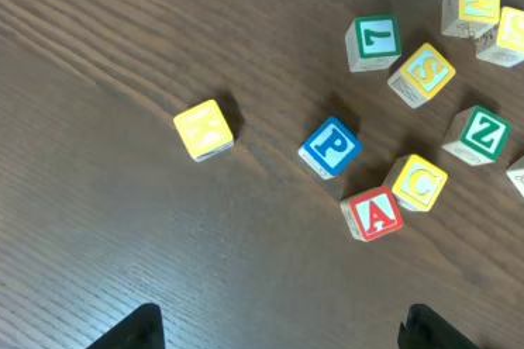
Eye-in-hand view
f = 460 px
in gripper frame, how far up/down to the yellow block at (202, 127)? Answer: Down: 0.036 metres.
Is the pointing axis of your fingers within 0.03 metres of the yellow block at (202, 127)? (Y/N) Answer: N.
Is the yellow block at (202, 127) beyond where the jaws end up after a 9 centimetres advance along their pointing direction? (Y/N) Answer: Y.
